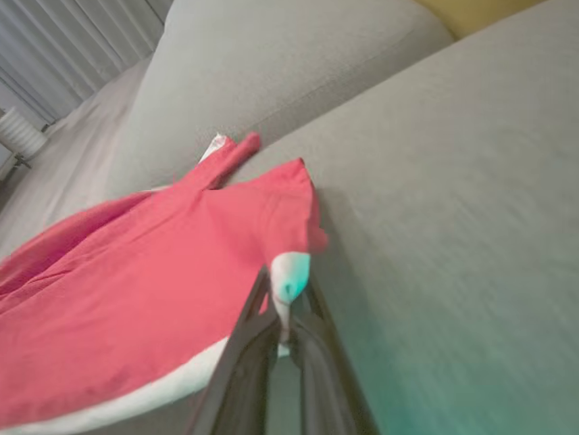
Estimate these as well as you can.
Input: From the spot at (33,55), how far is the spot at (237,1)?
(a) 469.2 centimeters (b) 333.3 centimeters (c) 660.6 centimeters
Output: b
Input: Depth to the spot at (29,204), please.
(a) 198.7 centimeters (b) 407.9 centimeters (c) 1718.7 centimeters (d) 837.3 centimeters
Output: a
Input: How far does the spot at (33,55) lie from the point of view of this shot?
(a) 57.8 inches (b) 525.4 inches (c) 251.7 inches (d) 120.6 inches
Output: d
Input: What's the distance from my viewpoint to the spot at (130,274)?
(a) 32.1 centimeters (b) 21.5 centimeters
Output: b
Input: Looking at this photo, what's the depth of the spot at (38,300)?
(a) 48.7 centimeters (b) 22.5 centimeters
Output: b
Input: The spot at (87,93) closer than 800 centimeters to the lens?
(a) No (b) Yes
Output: b
